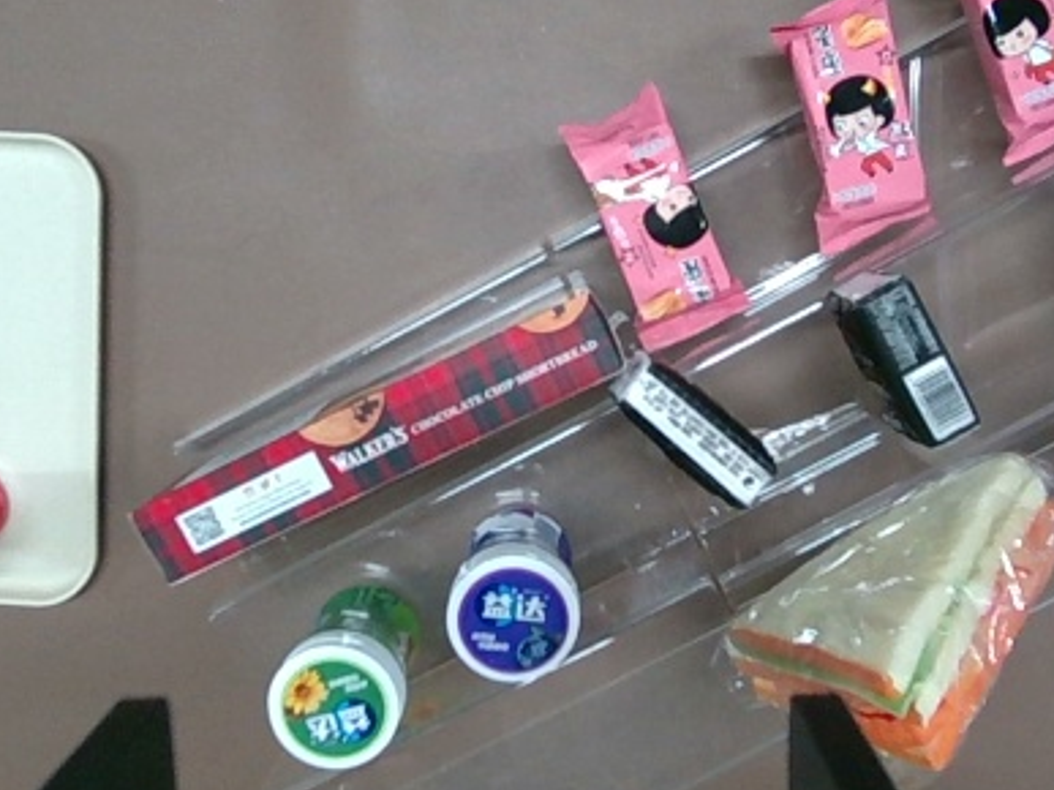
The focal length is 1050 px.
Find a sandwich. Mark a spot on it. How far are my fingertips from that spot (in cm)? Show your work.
Where the fingertips would meet: pixel (491, 706), depth ≈ 15.5 cm
Sandwich: pixel (905, 617), depth ≈ 35.8 cm
Forward = object depth − fingertip depth = 35.8 − 15.5 = 20.3 cm
Right of the fingertips ≈ 12.9 cm
Down from the fingertips ≈ 4.0 cm
Straight-line distance = √(forward² + right² + down²) = √(20.3² + 12.9² + 4.0²) = 24.4 cm
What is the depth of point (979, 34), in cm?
52.2
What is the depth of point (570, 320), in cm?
47.4
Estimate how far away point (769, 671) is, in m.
0.41
